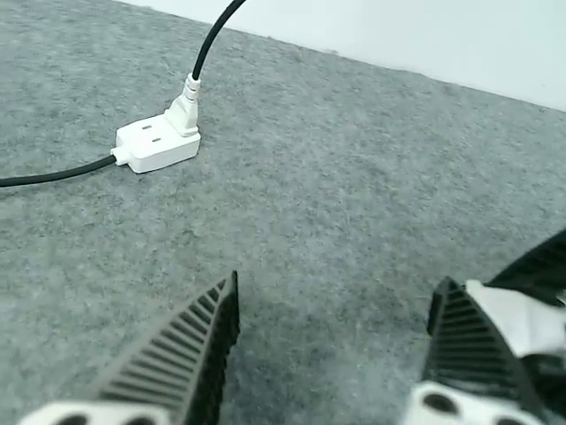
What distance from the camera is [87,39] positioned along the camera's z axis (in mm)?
328

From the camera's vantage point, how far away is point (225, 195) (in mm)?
274

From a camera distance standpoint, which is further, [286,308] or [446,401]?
[286,308]

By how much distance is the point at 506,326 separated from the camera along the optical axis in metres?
0.11

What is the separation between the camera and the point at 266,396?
0.662 feet

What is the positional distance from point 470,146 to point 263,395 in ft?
1.15

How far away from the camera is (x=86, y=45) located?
1.059 feet

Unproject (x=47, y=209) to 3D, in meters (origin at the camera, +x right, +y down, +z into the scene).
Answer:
(-0.130, -0.002, 0.223)

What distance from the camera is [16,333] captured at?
0.593ft

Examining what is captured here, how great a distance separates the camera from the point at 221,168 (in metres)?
0.29

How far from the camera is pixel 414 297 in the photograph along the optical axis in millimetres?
274

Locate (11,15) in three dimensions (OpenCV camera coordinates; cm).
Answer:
(-21.4, -15.8, 31.5)

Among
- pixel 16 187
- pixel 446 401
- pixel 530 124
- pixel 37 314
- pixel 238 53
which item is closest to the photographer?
pixel 446 401

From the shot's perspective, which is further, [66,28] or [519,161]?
[519,161]

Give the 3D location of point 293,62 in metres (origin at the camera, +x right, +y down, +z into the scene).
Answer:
(0.013, -0.156, 0.414)

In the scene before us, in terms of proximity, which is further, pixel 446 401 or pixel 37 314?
pixel 37 314

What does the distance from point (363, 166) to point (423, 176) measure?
0.207 feet

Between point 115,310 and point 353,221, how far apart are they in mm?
174

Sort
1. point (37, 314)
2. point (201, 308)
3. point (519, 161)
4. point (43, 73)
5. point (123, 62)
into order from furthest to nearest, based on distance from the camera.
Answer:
point (519, 161) → point (123, 62) → point (43, 73) → point (37, 314) → point (201, 308)

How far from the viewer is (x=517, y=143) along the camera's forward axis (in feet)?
1.54

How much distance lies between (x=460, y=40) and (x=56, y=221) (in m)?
0.47

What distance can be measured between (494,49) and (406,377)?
43.4 cm
